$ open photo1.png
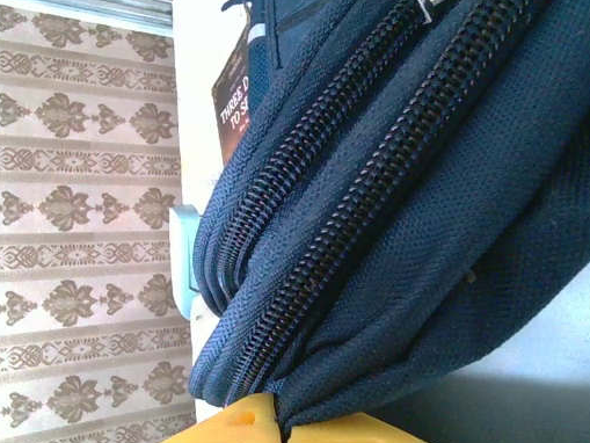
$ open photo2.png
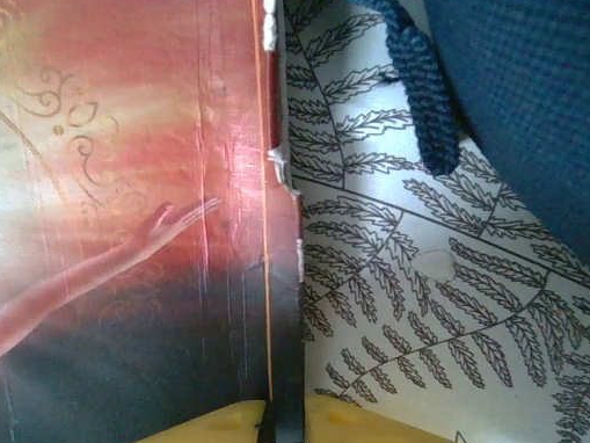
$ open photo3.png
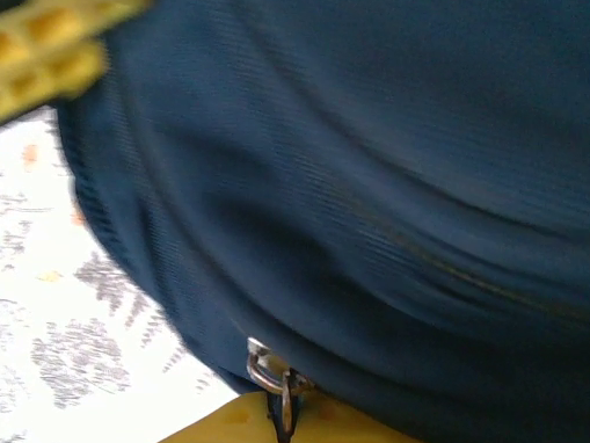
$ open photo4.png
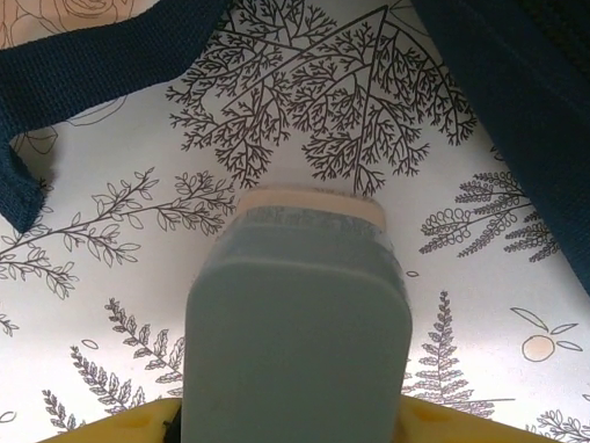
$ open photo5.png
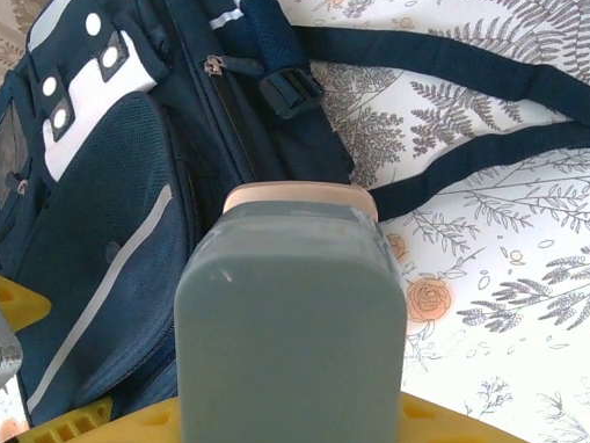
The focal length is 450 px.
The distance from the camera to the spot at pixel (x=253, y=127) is 10in.
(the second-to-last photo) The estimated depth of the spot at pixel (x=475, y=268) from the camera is 5in.
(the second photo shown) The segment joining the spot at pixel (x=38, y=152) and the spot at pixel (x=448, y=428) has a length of 4in.
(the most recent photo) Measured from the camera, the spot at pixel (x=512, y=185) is 11in away.
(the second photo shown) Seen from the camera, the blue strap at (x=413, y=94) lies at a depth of 3in.
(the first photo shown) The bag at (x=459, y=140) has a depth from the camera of 3in.
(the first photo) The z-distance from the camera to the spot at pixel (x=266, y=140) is 4in.
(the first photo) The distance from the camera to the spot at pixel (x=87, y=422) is 25in.
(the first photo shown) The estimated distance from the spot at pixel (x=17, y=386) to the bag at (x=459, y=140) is 28in.
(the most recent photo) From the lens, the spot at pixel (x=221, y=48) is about 12in away.
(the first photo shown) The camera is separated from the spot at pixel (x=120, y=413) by 26in.
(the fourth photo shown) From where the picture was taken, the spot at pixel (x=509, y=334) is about 5in away.
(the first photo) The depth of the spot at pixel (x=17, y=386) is 23in.
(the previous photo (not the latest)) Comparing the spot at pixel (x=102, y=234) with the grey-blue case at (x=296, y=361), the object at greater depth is the spot at pixel (x=102, y=234).
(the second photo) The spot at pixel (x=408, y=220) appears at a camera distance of 3in.
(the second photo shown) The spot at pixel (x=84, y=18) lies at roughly 3in from the camera.
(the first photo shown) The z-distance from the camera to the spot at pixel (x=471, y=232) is 3in.
